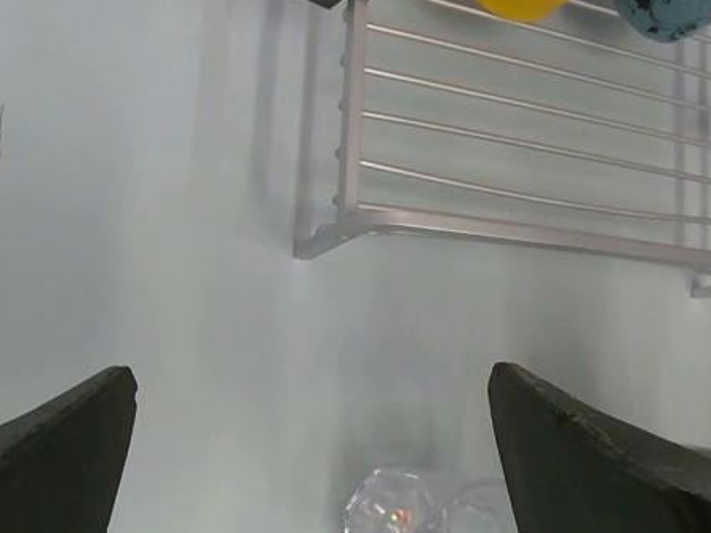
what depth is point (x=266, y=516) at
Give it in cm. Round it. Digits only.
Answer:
32
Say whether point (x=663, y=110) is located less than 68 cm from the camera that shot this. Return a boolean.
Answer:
true
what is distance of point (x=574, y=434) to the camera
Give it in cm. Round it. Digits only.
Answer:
10
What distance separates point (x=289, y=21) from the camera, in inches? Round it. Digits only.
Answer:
14
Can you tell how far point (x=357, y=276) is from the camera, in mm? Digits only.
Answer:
358
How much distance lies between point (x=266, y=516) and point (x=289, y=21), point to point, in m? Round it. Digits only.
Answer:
0.27
